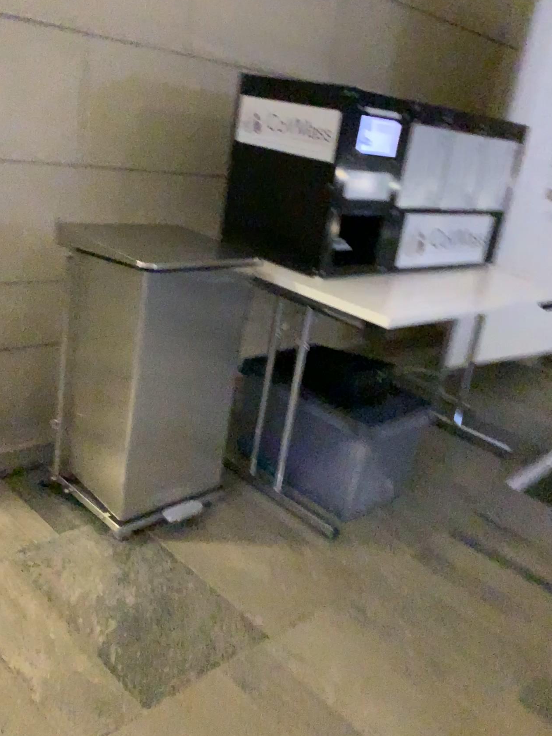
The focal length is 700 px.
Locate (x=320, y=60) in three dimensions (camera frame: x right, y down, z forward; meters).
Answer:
(0.18, -1.23, 2.76)

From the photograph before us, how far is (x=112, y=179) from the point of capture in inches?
91.6

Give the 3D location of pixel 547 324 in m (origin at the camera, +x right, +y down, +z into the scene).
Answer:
(1.37, -0.22, 3.50)

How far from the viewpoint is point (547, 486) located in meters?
2.59

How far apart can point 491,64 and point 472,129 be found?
1679mm

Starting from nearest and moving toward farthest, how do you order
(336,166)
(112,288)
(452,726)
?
(452,726), (112,288), (336,166)

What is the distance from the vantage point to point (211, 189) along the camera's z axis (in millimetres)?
2637

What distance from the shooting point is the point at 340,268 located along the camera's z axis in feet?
6.72

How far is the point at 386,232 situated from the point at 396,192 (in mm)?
117

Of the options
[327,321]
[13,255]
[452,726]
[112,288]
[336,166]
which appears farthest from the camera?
[327,321]

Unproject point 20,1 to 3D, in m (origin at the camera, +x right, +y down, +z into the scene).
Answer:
(-0.71, -1.02, 1.93)

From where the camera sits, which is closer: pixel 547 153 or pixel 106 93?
pixel 106 93

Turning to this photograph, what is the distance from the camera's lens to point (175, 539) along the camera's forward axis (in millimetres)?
1956

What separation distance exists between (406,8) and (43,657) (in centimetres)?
283

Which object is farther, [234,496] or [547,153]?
[547,153]

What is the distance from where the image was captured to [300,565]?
1.93 metres

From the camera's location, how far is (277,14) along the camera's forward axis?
255 centimetres

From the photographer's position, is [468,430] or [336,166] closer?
[336,166]

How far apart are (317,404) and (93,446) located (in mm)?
699

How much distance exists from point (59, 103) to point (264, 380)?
1073 mm

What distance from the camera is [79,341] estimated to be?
6.65ft

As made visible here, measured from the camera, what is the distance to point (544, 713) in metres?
1.55

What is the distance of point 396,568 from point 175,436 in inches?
28.8
